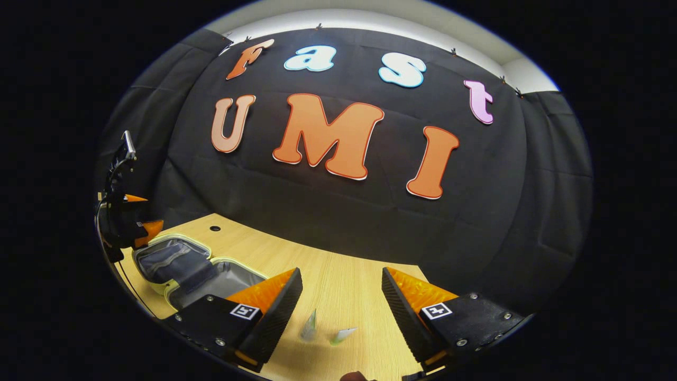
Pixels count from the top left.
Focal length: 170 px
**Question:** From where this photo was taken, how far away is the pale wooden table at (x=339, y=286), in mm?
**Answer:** Maybe 482 millimetres.

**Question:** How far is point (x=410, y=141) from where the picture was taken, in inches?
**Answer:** 21.6 inches.

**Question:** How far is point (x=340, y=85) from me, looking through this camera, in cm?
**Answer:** Depth: 52.0 centimetres.

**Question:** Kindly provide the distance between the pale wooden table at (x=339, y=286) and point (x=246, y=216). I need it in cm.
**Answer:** Roughly 52.9 centimetres.

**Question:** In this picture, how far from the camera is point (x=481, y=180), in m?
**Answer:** I'd say 0.546 metres.

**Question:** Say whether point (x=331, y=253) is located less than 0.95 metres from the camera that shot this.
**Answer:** Yes.

